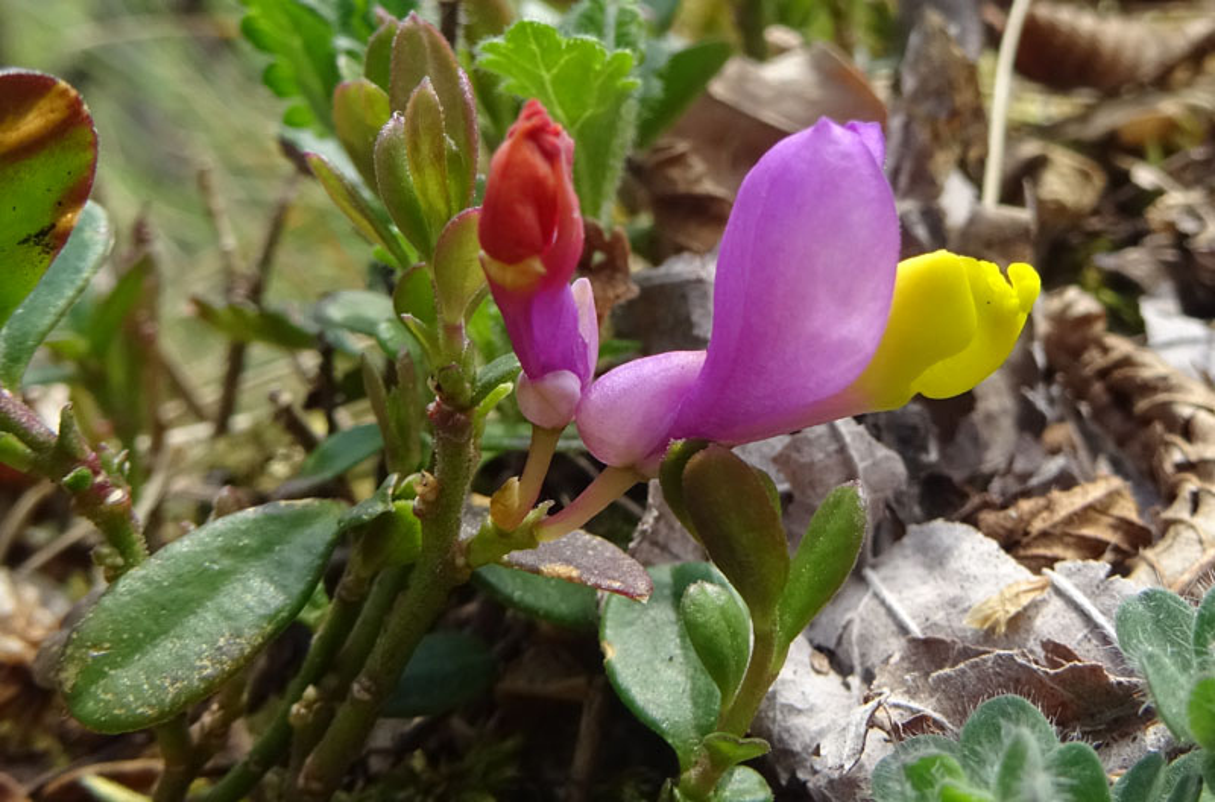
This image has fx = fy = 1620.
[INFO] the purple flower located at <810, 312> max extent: 17 mm
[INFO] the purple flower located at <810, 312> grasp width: 9 mm
